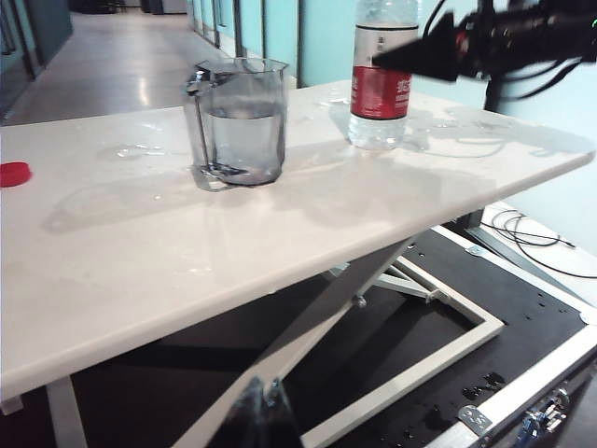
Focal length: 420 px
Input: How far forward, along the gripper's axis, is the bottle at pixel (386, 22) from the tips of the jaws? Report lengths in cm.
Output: approximately 39.5 centimetres
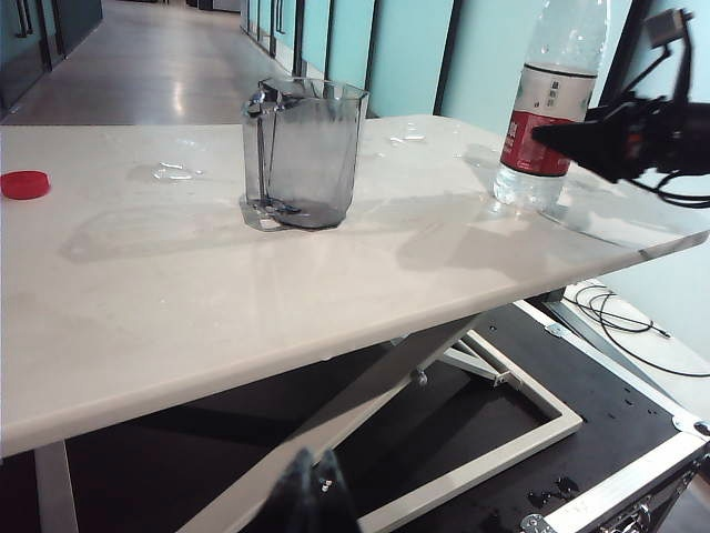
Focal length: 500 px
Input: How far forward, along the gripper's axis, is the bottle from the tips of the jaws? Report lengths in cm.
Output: approximately 40.1 centimetres
